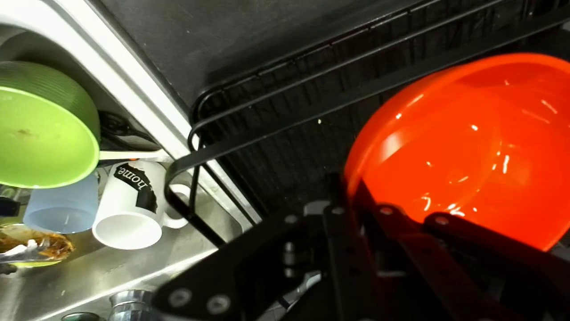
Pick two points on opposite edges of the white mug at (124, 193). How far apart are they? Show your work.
Physical size ≈ 12.6 cm
Edges: (113, 165), (147, 246)
Apparent size = √((147 - 113)² + (246 - 165)²) = 88 px
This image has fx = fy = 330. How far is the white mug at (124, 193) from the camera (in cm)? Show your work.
Depth = focal length · physical size / apparent size = 330 · 12.6 / 88 = 47.2 cm
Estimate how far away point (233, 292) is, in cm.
8.6
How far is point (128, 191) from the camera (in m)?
0.431
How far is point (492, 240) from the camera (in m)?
0.108
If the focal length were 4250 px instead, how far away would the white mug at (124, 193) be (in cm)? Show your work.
Depth = focal length · physical size / apparent size = 4250 · 12.6 / 88 = 608.5 cm
